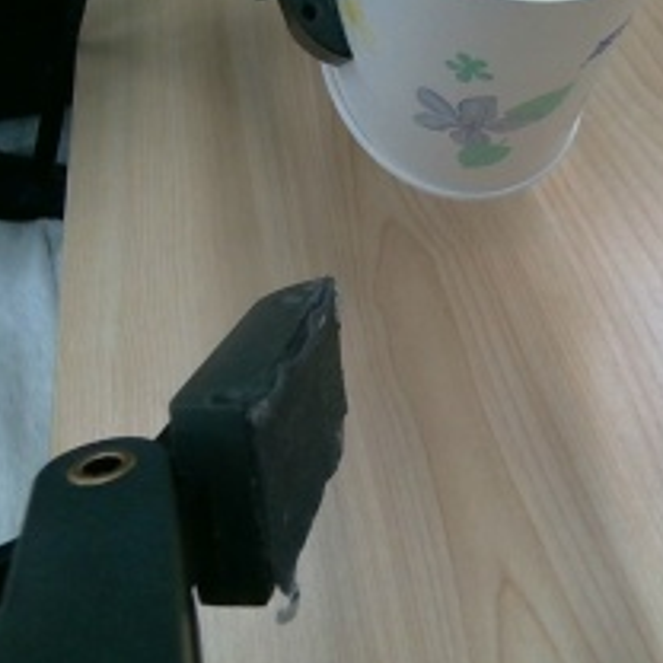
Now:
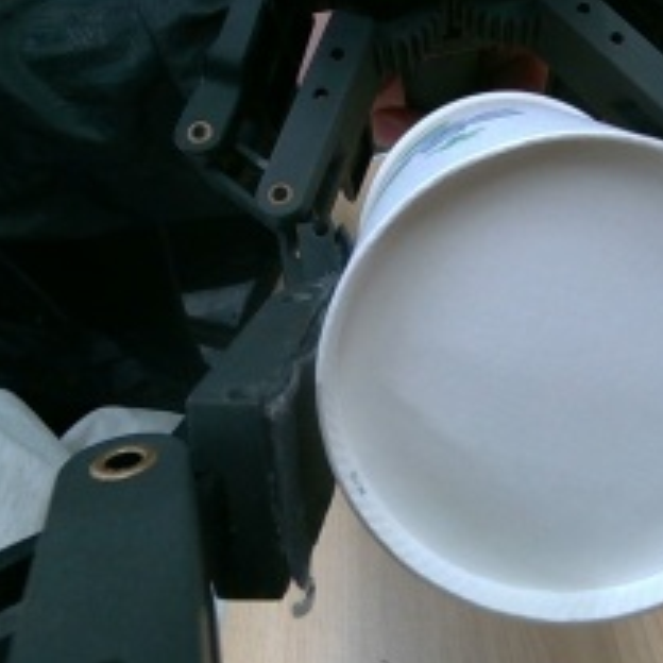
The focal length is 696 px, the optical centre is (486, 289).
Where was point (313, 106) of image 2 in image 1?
out of view
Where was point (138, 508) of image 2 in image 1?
on the gripper
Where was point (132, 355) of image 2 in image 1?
out of view
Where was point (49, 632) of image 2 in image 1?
on the gripper
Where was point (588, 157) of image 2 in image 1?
out of view
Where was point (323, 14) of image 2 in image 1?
out of view
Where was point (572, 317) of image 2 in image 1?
out of view
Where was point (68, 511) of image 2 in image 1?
on the gripper
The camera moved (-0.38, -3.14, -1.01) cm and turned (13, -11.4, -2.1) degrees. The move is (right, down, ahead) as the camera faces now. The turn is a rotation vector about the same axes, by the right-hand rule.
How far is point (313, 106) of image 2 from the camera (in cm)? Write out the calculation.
In image 1: out of view, so can't triangulate
Depth ~ 15.0 cm
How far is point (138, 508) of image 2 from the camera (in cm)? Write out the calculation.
In image 1: it moves with the camera, so can't triangulate
Depth ~ 6.0 cm
